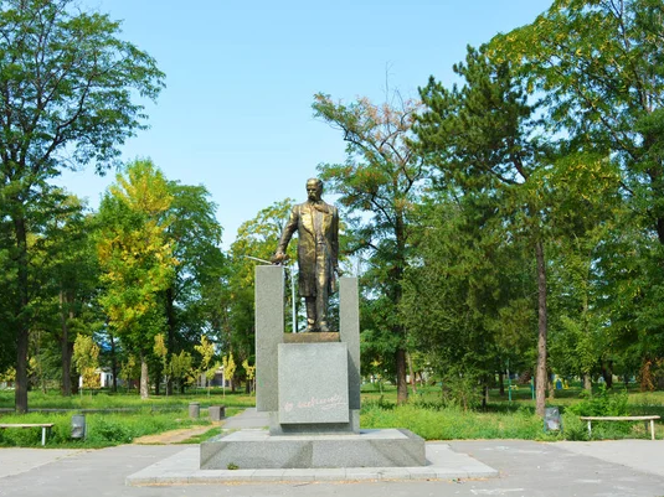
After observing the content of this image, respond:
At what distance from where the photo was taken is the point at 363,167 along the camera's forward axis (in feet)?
101

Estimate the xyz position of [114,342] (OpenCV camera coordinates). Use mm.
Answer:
(-18489, 8030, 58727)

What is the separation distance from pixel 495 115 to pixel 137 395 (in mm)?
31102

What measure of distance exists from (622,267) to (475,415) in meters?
6.39

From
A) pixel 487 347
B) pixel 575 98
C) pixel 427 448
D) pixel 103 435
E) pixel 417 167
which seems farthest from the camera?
pixel 417 167

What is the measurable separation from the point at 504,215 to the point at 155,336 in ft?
73.6

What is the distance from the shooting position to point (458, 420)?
17.8m

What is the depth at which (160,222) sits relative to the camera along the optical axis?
44986 mm

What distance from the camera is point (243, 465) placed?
33.0ft

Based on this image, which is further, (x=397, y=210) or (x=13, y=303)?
(x=397, y=210)

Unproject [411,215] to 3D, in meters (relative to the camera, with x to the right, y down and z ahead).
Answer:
(3.56, -1.50, 31.07)

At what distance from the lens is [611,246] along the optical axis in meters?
21.5

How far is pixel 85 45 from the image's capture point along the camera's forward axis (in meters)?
26.7

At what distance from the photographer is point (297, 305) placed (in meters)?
41.5

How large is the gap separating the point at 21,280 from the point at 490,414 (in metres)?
17.8

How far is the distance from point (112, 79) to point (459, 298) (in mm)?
16332

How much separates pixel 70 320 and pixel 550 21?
110 feet

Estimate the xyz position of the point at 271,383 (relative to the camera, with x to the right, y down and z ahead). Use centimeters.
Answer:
(-100, 223, 1138)

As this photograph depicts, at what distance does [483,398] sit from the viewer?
91.6 ft

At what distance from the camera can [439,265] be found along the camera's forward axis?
26417mm

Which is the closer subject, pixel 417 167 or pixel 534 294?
pixel 417 167

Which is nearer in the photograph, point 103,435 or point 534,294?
point 103,435

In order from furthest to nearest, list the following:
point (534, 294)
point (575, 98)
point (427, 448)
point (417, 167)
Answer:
point (534, 294) > point (417, 167) > point (575, 98) > point (427, 448)
